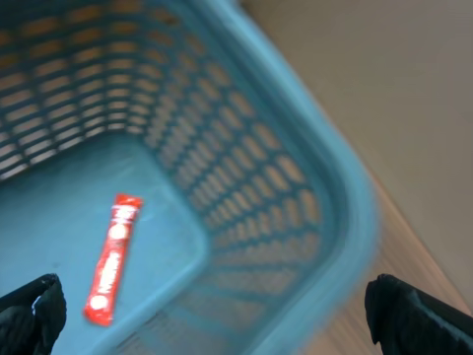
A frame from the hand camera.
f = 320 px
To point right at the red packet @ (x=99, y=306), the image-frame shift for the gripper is down.
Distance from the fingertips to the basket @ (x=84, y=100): 318 millimeters.
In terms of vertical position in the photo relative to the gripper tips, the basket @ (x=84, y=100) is further up.
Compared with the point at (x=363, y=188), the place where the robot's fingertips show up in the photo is lower.
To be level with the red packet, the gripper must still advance 193 millimeters.
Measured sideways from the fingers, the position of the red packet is 139 millimeters left.
